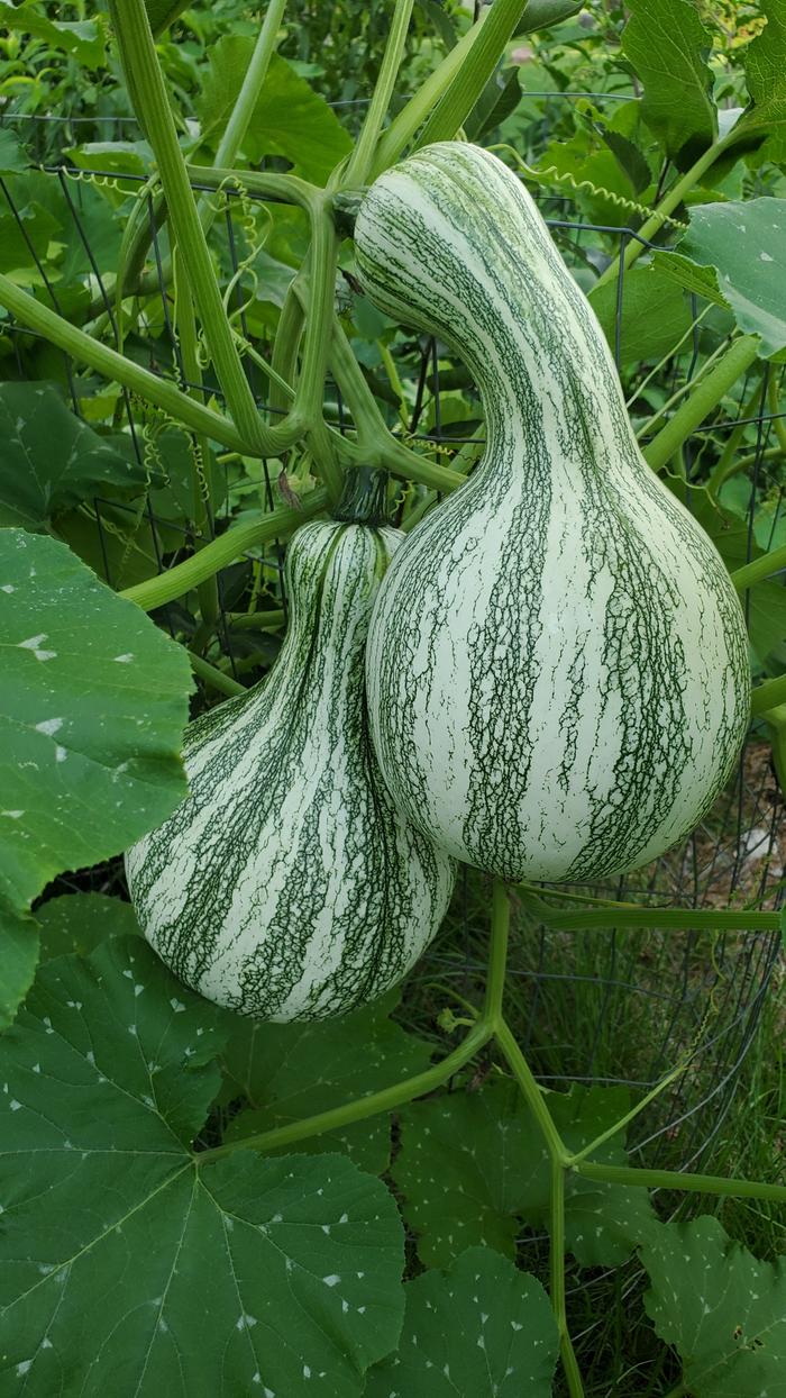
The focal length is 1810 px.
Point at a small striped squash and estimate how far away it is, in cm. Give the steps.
Location: (539, 568)
Endpoints: (455, 143), (595, 875)
Size in the image = √((595 − 455)² + (875 − 143)²) = 745 px
Actual size ≈ 32.0 cm
Depth = focal length × actual size ÷ size in the image = 1810 × 32.0 ÷ 745 = 77.7 cm
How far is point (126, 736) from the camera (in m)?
0.71
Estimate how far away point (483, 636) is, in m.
0.77
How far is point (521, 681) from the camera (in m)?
0.76
